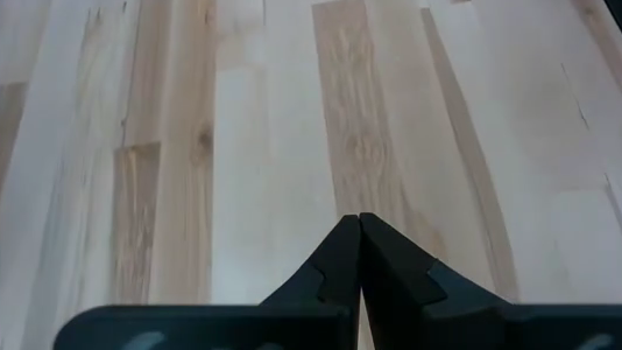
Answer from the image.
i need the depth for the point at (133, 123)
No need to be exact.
12 inches
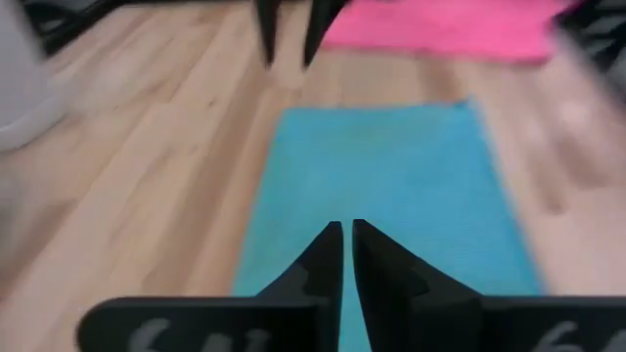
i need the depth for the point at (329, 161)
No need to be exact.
11 inches
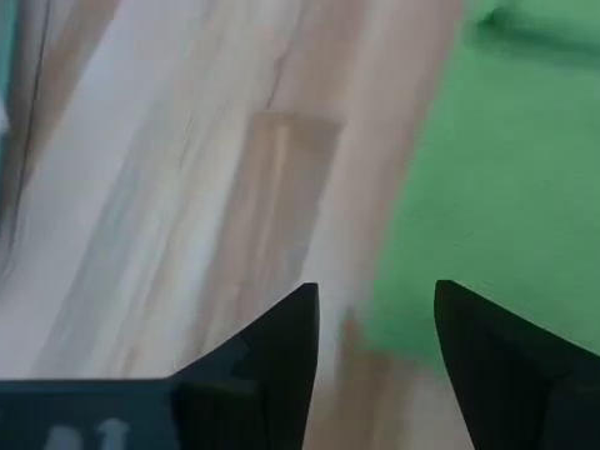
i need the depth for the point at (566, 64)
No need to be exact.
5 inches
